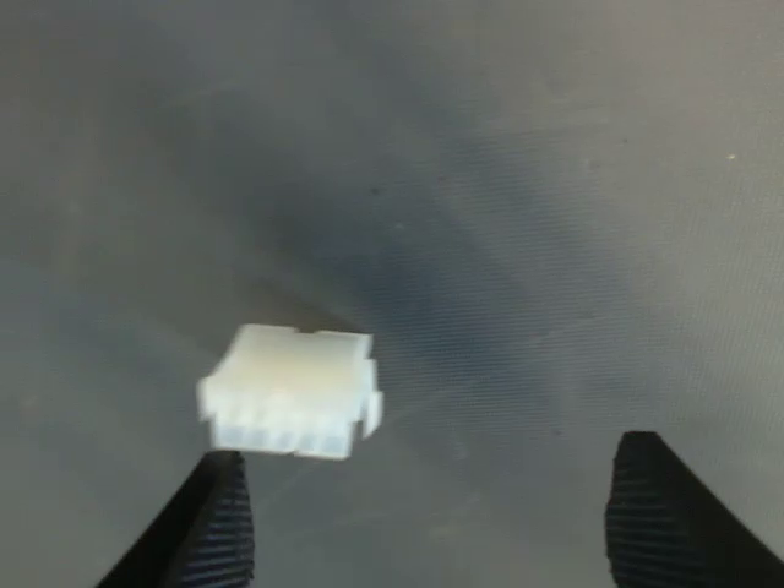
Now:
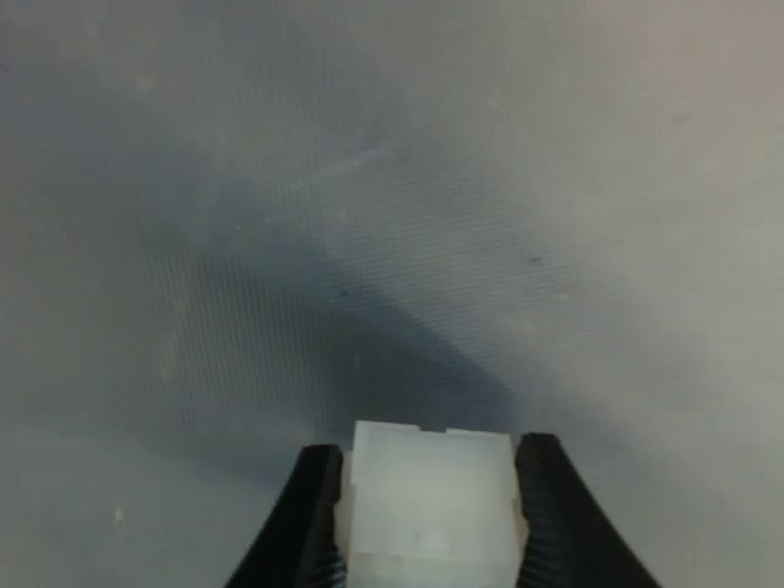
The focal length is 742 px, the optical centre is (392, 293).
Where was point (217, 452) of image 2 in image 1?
[107, 347]
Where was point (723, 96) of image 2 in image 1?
[518, 53]
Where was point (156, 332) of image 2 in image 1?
[53, 231]
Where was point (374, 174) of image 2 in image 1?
[232, 101]
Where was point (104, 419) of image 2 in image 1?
[12, 308]
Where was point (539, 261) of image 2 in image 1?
[375, 191]
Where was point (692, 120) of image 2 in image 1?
[494, 73]
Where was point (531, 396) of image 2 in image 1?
[375, 316]
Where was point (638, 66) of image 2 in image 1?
[446, 22]
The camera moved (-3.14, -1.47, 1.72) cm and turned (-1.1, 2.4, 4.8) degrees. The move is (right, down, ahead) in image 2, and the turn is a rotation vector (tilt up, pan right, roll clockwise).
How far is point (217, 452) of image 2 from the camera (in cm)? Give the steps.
Match in image 1: (107, 347)
Lens distortion: small
With the camera's turn undone = (107, 347) rotated by (1.1, -2.4, -4.8) degrees = (76, 359)
Disparity in x = 76 - 217 = -141 px
Pixels from centre = 76 - 392 = -316 px
Depth = (focal length * move right - pixels from centre * move ahead) / disparity = (742 * (-3.14) - (-316) * 1.72) / (-141) = (-2329.88 - (-543.52)) / (-141) = -1786.36 / (-141) = 12.7 cm
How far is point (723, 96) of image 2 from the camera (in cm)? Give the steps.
Match in image 1: (518, 53)
Lens distortion: small
With the camera's turn undone = (518, 53) rotated by (1.1, -2.4, -4.8) degrees = (466, 30)
Disparity in x = 466 - 723 = -257 px
Pixels from centre = 466 - 392 = 74 px
Depth = (focal length * move right - pixels from centre * move ahead) / disparity = (742 * (-3.14) - 74 * 1.72) / (-257) = (-2329.88 - 127.28) / (-257) = -2457.16 / (-257) = 9.6 cm
